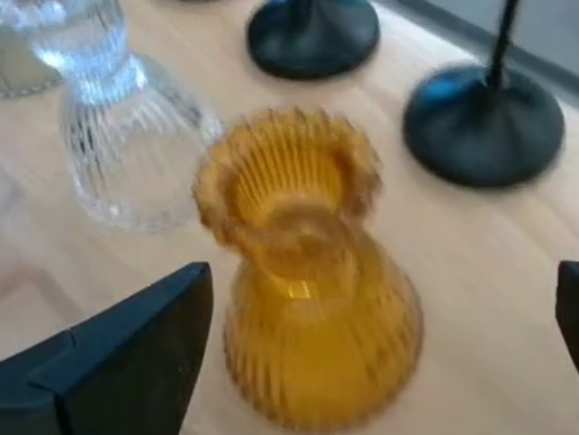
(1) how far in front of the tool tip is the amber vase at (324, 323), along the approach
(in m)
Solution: 0.027m in the pointing direction.
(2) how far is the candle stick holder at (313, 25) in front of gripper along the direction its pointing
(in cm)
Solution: Still 16.0cm.
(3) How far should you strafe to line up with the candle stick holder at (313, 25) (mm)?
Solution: About 27mm left, I think.
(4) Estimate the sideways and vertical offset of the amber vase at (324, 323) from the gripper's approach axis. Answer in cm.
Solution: Shift 1.7cm left and 2.5cm down.
